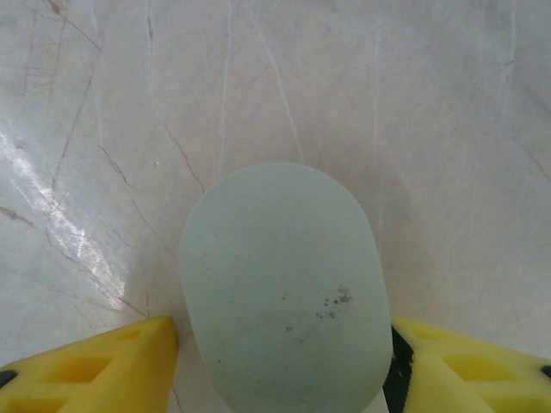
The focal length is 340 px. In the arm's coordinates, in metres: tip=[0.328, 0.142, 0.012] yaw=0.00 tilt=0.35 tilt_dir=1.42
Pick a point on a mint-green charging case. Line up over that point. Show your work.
Mint-green charging case: at (284, 285)
Where the gripper would land: (276, 335)
Offset right in the image ≈ 0.001 m
Offset up in the image ≈ 0.022 m
Image right, in the arm's axes = (cos(yaw), sin(yaw)) = (cos(0.00), sin(0.00)) = (1.000, 0.000)
Image up, in the arm's axes = (-sin(yaw), cos(yaw)) = (0.000, 1.000)
Move = offset right × image right + offset up × image up = 0.001 × (1.000, 0.000) + 0.022 × (0.000, 1.000) = (0.001, 0.022) m
Target = tip + move = (0.328, 0.142) + (0.001, 0.022) = (0.329, 0.164) m
Length of the move = √(0.001² + 0.022²) = 0.022 m
Lined up before moving (within 0.02 m)? 0.022 ≥ 0.02, so no
